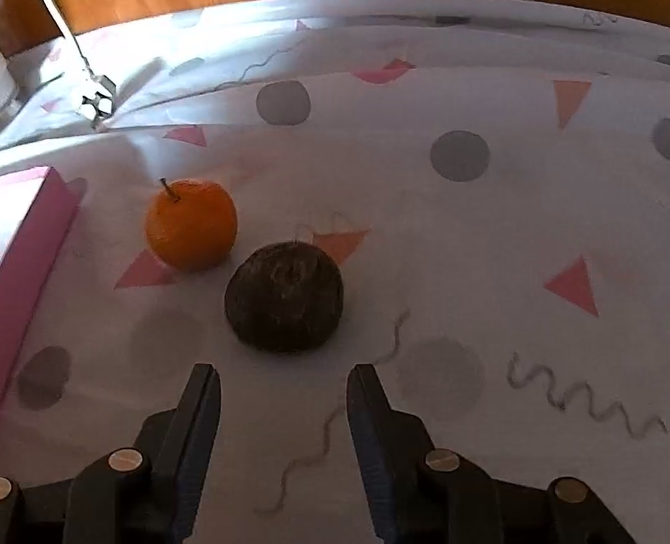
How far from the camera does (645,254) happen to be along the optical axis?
0.557ft

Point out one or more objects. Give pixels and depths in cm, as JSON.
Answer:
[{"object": "cloth", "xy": [617, 202], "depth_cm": 18.8}, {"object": "dark fruit", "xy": [283, 297], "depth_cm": 15.0}, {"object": "pink box", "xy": [5, 317], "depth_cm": 15.2}]

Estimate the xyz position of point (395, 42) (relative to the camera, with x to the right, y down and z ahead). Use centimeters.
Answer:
(4.8, -16.4, 28.9)

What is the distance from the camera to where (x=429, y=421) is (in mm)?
139

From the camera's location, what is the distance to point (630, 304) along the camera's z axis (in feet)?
0.514

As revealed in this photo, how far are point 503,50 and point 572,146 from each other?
0.106 metres

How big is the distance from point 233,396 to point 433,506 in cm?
9.4

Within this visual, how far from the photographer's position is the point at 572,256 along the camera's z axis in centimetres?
17.4

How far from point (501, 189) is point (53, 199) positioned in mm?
226

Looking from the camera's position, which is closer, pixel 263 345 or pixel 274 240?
pixel 263 345

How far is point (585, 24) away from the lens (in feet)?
0.912

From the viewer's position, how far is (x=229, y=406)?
14.6 centimetres

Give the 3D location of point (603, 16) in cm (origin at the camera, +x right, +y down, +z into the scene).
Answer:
(23.0, -20.4, 27.1)

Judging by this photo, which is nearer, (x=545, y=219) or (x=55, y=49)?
(x=545, y=219)

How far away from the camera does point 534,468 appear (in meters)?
0.124

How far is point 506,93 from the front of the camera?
21.5 centimetres

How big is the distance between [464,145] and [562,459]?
0.509 ft

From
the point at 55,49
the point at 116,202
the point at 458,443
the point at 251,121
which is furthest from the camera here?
the point at 55,49
